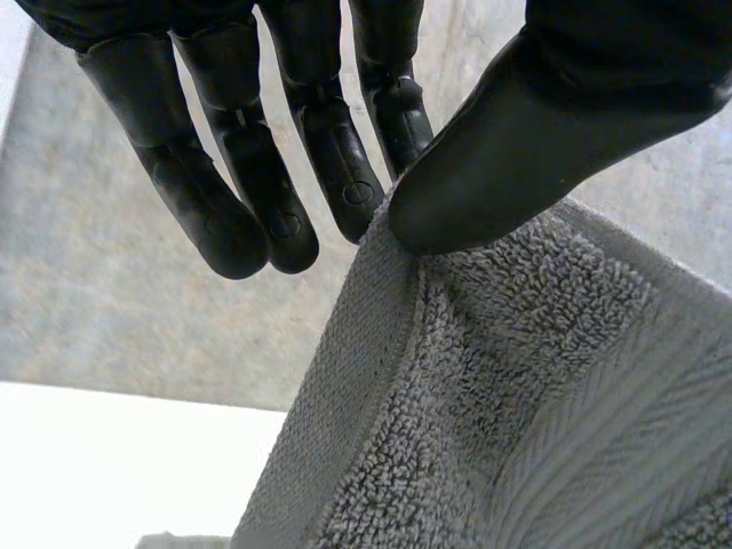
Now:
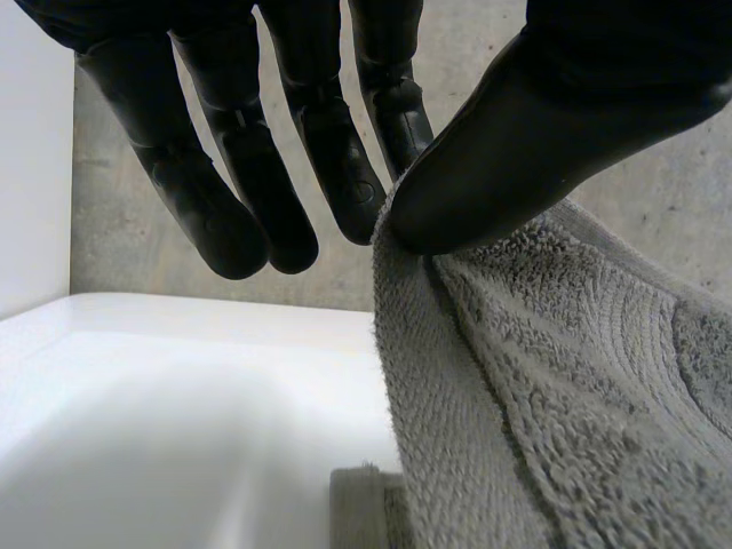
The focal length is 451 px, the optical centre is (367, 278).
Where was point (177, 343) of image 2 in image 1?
[46, 435]
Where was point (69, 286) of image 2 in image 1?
out of view
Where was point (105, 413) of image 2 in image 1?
out of view
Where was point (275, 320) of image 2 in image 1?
[136, 413]
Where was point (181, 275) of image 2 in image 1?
[56, 367]
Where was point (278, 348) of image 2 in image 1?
[132, 440]
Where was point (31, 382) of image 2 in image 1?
out of view
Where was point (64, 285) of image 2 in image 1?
out of view
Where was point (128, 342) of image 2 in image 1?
[2, 435]
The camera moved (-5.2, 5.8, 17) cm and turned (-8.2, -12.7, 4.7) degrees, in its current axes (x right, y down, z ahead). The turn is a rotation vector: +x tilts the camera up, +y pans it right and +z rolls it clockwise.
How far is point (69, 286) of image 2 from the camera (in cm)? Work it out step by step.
In image 1: out of view, so can't triangulate
Depth ≈ 46.9 cm
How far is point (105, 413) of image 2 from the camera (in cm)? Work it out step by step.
In image 1: out of view, so can't triangulate
Depth ≈ 23.1 cm
